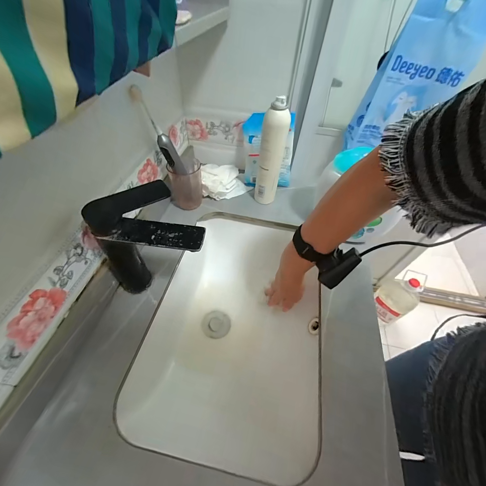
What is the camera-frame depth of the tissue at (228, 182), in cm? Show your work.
Opposite edges: (202, 188), (250, 188)
Physical size across the line of sight ≈ 12.3 cm
Apparent size = 250 - 202 = 48 px
Focal length ≈ 230 px
Depth = focal length × physical size / apparent size = 230 × 12.3 / 48 = 58.9 cm
